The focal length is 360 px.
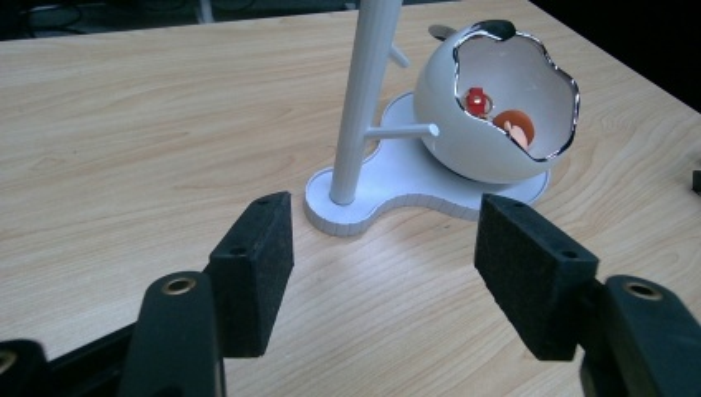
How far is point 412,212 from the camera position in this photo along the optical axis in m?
0.302

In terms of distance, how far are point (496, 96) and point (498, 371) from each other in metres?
0.244

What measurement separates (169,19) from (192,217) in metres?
1.672

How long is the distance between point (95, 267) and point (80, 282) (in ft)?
0.038

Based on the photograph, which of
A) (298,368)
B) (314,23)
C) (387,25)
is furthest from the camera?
(314,23)

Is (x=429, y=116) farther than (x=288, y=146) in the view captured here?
No

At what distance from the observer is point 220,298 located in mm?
72

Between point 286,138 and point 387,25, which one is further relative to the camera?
point 286,138

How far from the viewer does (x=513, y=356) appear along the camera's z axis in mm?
241

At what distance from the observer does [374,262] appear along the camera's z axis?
0.875 feet

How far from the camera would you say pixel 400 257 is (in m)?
0.273

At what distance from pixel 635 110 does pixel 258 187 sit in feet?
1.622

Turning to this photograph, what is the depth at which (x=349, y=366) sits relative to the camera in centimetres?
22.0

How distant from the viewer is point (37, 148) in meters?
0.277

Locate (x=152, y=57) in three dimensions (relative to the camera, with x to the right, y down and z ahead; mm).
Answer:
(-205, -147, 369)

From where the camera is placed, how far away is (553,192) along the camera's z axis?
1.126ft

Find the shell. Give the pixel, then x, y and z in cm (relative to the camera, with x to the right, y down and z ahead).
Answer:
(488, 124), at (9.4, -5.0, 24.3)

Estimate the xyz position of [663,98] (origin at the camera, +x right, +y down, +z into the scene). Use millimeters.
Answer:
(439, -141, 499)
